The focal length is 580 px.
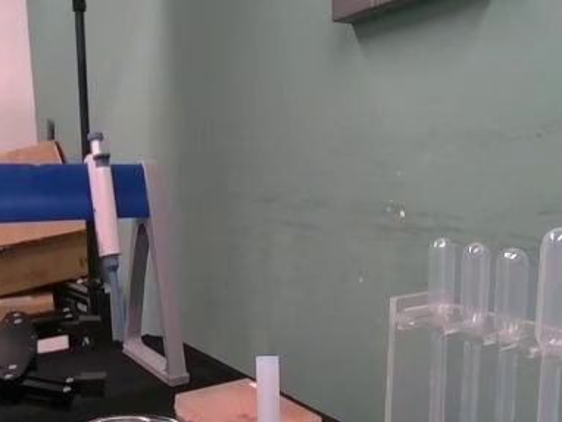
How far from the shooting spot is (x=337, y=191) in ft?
3.217

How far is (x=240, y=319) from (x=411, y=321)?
3.178 ft

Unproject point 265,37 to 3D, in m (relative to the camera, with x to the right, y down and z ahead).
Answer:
(-0.031, -0.324, 1.124)

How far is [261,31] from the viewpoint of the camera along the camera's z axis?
3.729 feet

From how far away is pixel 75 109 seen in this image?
2.119 m

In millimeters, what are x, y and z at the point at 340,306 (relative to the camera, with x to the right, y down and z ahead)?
(100, 163, 985)

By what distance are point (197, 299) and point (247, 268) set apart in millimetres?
251

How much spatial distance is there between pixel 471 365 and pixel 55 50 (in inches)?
90.43

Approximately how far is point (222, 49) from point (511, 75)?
0.679 meters

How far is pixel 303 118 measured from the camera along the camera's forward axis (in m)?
1.045

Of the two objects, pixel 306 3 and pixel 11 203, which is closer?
pixel 11 203

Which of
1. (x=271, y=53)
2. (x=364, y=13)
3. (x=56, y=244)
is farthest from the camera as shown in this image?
(x=56, y=244)

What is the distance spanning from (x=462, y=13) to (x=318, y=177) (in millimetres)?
348

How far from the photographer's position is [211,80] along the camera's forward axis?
4.254ft

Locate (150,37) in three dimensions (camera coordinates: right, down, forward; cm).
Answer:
(-34.0, -44.9, 152.8)

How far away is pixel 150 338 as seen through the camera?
86.7 centimetres

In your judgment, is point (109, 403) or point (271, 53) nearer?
point (109, 403)

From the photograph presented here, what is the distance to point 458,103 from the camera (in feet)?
2.582

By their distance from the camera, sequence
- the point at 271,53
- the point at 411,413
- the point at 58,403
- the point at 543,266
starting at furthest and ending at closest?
the point at 271,53 > the point at 58,403 > the point at 411,413 > the point at 543,266

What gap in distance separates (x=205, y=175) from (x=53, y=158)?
72.8 cm

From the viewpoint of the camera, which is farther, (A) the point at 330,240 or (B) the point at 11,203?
(A) the point at 330,240

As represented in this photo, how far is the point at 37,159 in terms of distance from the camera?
1.789 m

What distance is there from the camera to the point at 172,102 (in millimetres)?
1450
